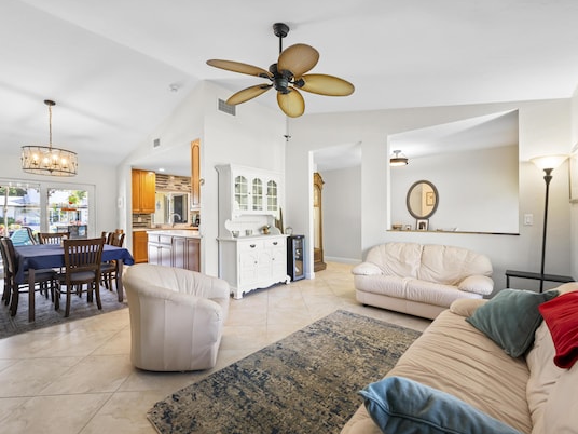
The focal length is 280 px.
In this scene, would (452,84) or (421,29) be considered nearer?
(421,29)

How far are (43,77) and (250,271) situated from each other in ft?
12.1

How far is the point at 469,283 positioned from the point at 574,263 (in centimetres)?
110

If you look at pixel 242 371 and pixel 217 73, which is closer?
pixel 242 371

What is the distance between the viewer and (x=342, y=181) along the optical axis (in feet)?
21.8

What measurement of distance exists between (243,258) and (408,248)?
7.54 ft

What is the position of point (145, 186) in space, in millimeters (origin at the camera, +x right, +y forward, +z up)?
(-3383, 6560, 724)

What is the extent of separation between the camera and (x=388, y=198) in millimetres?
4158

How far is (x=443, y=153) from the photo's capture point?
5.51 m

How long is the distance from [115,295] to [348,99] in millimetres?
4515

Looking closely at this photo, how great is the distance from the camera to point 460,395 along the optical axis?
3.88 feet

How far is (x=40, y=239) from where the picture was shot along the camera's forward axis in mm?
4649

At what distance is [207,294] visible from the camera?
2.58 m

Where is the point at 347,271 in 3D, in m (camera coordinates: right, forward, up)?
(1.22, 5.70, -1.13)

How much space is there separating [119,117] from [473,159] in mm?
6478

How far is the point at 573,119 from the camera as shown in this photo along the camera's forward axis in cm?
287

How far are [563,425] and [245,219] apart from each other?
4.18 m

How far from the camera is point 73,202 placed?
20.0ft

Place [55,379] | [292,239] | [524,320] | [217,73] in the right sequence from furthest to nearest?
1. [292,239]
2. [217,73]
3. [55,379]
4. [524,320]

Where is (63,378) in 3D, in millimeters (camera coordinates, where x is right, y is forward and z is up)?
(-1674, 2080, -1196)

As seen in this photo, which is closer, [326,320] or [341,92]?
[341,92]

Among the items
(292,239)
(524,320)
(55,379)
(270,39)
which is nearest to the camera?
(524,320)

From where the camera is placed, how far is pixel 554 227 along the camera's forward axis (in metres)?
3.04
